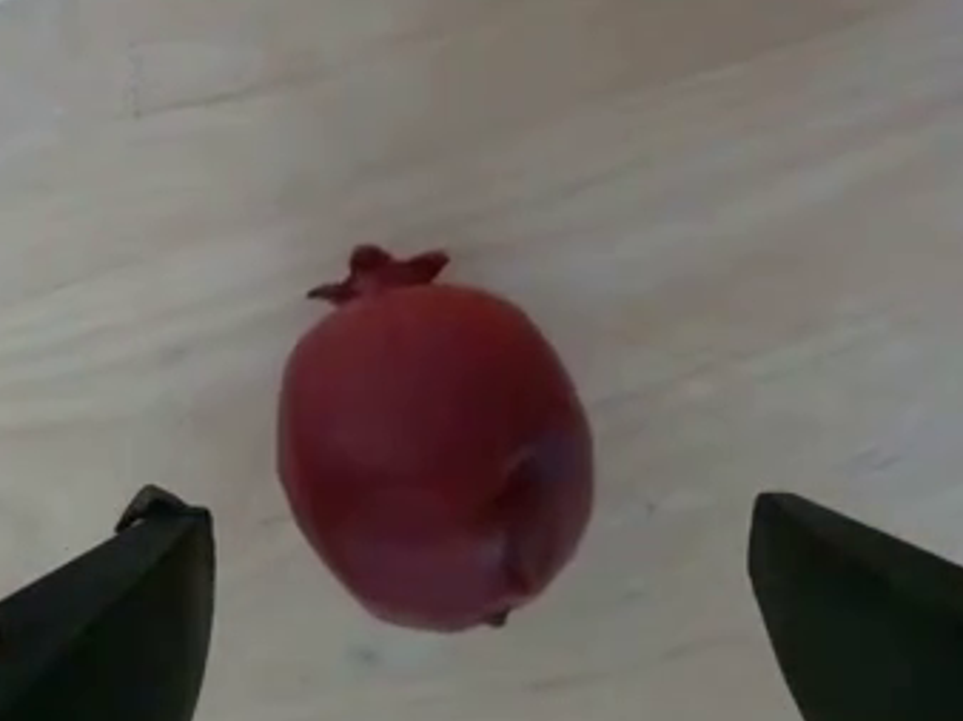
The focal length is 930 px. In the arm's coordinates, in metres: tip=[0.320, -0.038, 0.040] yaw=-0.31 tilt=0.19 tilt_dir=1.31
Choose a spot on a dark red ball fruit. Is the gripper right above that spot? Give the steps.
Dark red ball fruit: at (431, 448)
Spot straight below the gripper: (473, 499)
Error right in the image ≈ -0.005 m
Error up in the image ≈ 0.007 m
Image right, in the arm's axes = (cos(yaw), sin(yaw)) = (cos(-0.31), sin(-0.31)) = (0.952, -0.305)
Image up, in the arm's axes = (-sin(yaw), cos(yaw)) = (0.305, 0.952)
Move = error right * image right + error up * image up = -0.005 * (0.952, -0.305) + 0.007 * (0.305, 0.952) = (-0.003, 0.008) m
Goal = tip + move = (0.320, -0.038) + (-0.003, 0.008) = (0.317, -0.030) m
Length of the move = sqrt((-0.003)^2 + 0.008^2) = 0.009 m
Lined up (within 0.02 m)? 0.009 < 0.02, so yes
